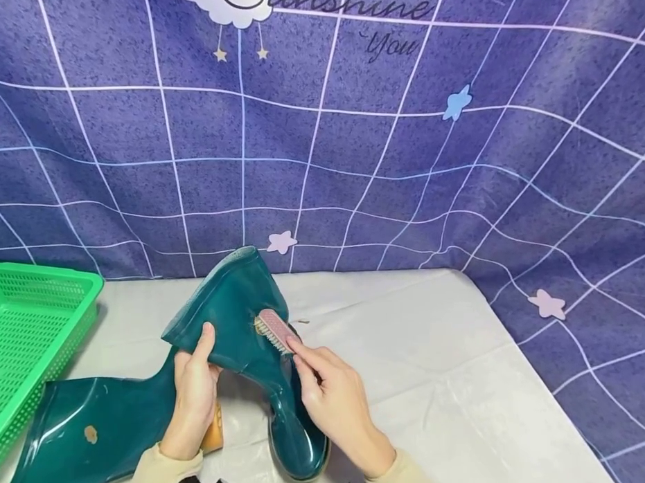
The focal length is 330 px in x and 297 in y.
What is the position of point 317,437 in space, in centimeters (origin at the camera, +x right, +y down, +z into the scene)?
(-0.7, 29.2, 44.7)

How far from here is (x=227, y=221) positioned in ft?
1.91

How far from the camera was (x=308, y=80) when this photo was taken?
0.40 meters

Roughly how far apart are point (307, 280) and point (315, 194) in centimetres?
23.8

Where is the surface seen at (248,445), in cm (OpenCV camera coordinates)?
(-10.7, 33.0, 47.3)

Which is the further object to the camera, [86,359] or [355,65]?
[86,359]

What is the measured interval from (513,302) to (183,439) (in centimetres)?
65.5

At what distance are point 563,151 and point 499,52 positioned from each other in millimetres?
193

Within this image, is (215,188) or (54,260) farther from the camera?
(54,260)

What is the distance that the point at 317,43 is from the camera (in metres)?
0.37

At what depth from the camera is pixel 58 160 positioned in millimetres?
452

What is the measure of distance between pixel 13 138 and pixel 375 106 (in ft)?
1.65

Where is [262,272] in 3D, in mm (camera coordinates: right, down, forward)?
(-86, 50, 468)

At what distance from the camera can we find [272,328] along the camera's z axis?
1.492 feet

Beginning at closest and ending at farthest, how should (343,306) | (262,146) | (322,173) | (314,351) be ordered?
(314,351) → (262,146) → (322,173) → (343,306)

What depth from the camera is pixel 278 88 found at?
0.40 meters

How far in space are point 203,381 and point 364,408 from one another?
0.644 ft

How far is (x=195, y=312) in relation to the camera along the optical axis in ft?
1.30

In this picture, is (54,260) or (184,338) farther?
(54,260)

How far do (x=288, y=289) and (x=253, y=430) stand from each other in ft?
0.98

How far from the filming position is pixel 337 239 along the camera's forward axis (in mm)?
685

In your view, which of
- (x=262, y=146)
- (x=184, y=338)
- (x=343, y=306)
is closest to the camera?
(x=184, y=338)

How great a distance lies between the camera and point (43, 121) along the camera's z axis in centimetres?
38.1
